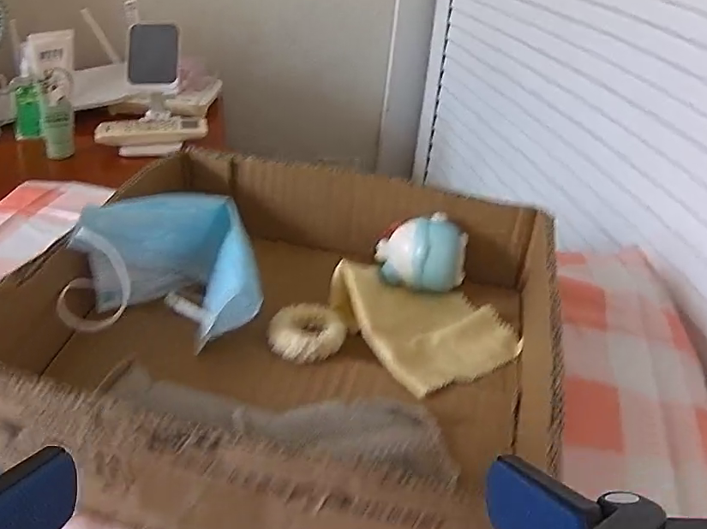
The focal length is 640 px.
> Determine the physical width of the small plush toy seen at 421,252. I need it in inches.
2.2 in.
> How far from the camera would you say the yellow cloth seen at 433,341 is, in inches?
13.8 in.
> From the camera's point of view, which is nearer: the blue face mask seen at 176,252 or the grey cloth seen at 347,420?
The grey cloth.
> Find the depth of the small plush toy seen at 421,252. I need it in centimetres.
37.4 cm.
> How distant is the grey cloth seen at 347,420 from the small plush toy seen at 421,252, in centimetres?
13.6 cm.
